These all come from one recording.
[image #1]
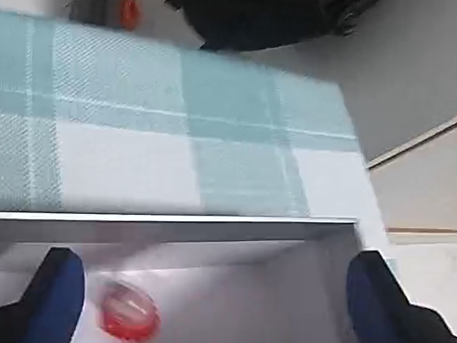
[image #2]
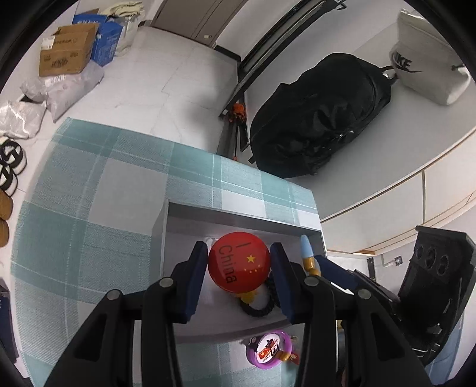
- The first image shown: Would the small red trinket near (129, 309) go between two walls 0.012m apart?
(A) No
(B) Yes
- A
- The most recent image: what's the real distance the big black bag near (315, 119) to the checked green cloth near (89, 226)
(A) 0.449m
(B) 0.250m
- A
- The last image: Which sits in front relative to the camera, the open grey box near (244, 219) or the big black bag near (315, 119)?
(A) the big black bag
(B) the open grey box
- B
